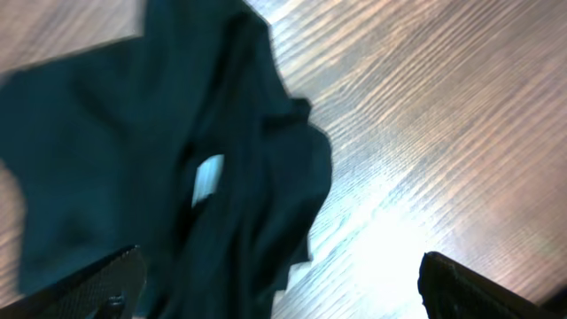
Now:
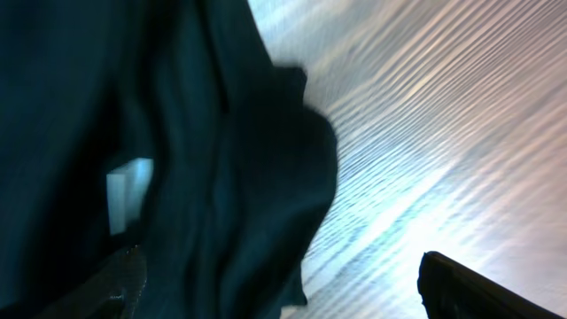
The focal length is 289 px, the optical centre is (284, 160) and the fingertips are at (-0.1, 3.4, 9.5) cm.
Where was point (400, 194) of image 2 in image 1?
[375, 190]
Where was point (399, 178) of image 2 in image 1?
[373, 178]
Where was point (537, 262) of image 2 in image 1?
[474, 241]
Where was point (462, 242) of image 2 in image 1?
[420, 226]
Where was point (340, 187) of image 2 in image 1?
[333, 184]
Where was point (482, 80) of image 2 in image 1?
[426, 111]
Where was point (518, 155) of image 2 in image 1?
[455, 163]
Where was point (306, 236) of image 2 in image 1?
[311, 216]
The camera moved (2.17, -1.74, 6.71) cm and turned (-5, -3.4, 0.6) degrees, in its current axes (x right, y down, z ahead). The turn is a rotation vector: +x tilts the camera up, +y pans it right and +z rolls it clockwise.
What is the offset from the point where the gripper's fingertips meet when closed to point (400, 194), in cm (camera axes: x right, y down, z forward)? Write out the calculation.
Match in image 1: (375, 190)
Lens distortion: small
Without the rotation = (375, 190) rotated by (5, 3.4, -0.6) degrees = (394, 164)
Disparity in y = 164 − 194 = -30 px
Pixels from centre = 164 − 160 = 4 px
Depth = (focal length × move down − pixels from centre × move ahead) ÷ disparity = (289 × (-1.74) − 4 × 6.71) ÷ (-30) = (-502.86 − 26.84) ÷ (-30) = -529.7 ÷ (-30) = 17.7 cm
Right of the camera = (x − centre x) × depth ÷ focal length = (400 − 284) × 17.7 ÷ 289 = 7.1 cm
Down from the camera = (y − centre y) × depth ÷ focal length = (194 − 160) × 17.7 ÷ 289 = 2.1 cm
From the fingertips = (right, down, depth) − fingertips = (7.1, 2.1, 17.7) − (-0.1, 3.4, 9.5) = (7.2, -1.3, 8.2) cm
Between the fingers? no
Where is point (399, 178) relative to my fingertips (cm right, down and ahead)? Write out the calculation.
Match in image 1: (373, 178)
Lens distortion: small
Without the rotation = (373, 178) rotated by (5, 3.4, -0.6) degrees = (392, 152)
Disparity in y = 152 − 178 = -26 px
Pixels from centre = 152 − 160 = -8 px
Depth = (focal length × move down − pixels from centre × move ahead) ÷ disparity = (289 × (-1.74) − (-8) × 6.71) ÷ (-26) = (-502.86 − (-53.68)) ÷ (-26) = -449.18 ÷ (-26) = 17.3 cm
Right of the camera = (x − centre x) × depth ÷ focal length = (399 − 284) × 17.3 ÷ 289 = 6.9 cm
Down from the camera = (y − centre y) × depth ÷ focal length = (178 − 160) × 17.3 ÷ 289 = 1.1 cm
From the fingertips = (right, down, depth) − fingertips = (6.9, 1.1, 17.3) − (-0.1, 3.4, 9.5) = (7.0, -2.3, 7.8) cm
Between the fingers? no
